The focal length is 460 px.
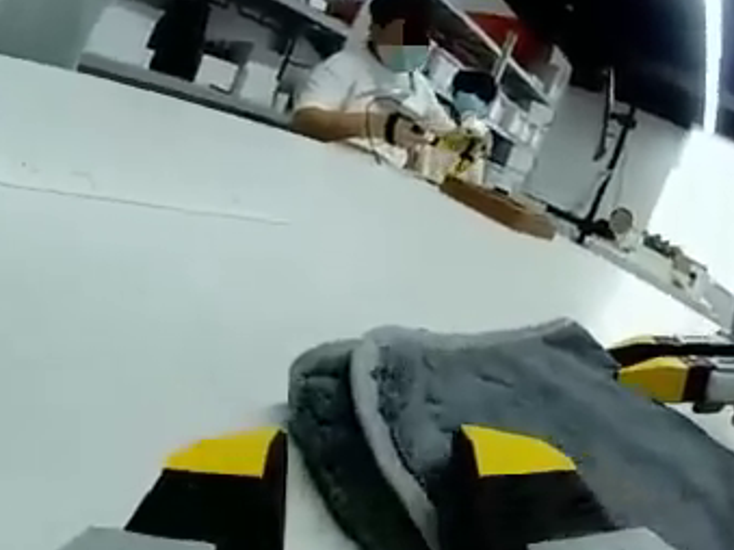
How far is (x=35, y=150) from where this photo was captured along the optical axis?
0.248 m

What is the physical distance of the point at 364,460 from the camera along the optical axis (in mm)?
112

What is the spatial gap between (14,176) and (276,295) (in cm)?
17.2

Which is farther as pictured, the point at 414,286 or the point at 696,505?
the point at 414,286

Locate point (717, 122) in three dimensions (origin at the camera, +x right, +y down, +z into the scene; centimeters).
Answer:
(441.9, -178.2, 425.6)

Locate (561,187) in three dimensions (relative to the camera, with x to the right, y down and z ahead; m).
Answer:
(2.422, -1.049, 5.248)

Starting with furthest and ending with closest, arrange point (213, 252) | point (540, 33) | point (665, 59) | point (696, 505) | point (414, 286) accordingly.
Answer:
point (540, 33) → point (665, 59) → point (414, 286) → point (213, 252) → point (696, 505)

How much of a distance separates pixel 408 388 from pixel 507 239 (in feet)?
2.485

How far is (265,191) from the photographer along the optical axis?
0.412 m

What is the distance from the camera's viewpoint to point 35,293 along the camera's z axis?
137mm

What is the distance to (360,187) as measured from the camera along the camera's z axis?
0.672 m

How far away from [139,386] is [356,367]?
69 mm

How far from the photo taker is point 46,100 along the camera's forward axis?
0.376 meters

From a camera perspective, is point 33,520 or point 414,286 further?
point 414,286

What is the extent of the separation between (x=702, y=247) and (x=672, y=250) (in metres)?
2.005

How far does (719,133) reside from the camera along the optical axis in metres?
4.285

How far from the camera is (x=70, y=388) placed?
0.111 m
